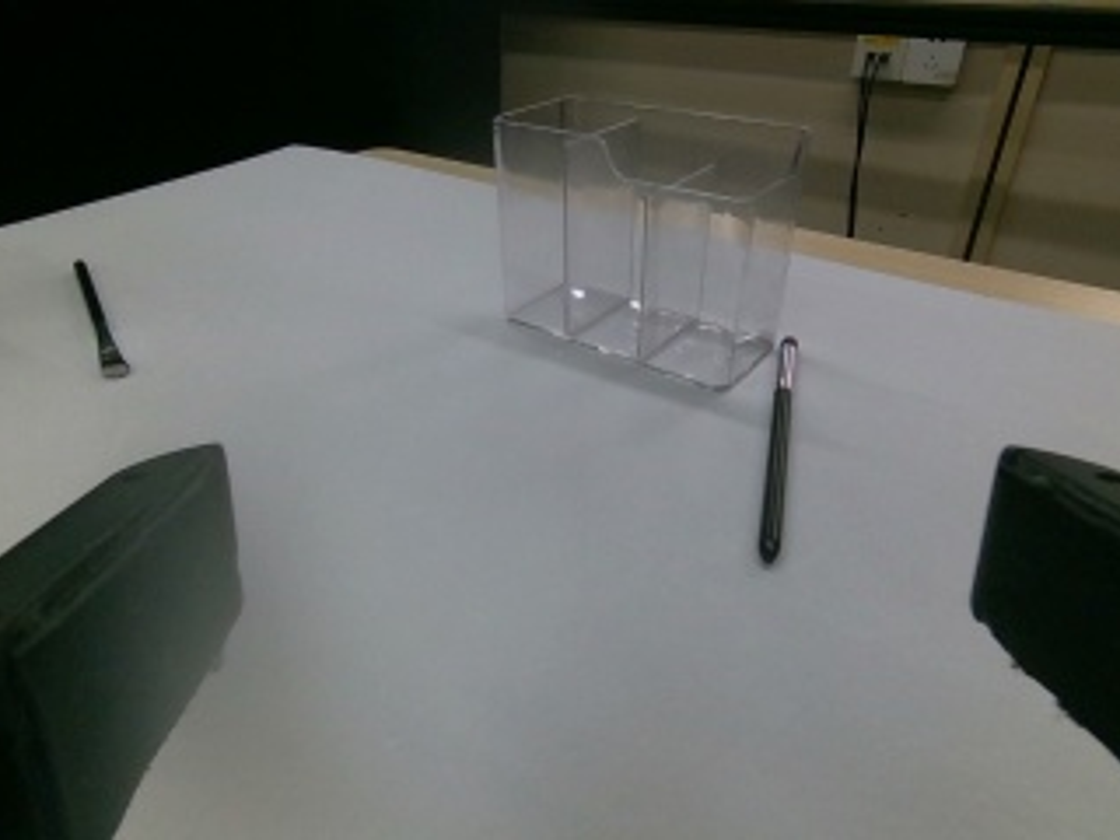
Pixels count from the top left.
**Question:** In the real world, how wide is the organizer at pixel x=645, y=190?
**Answer:** 5.1 in

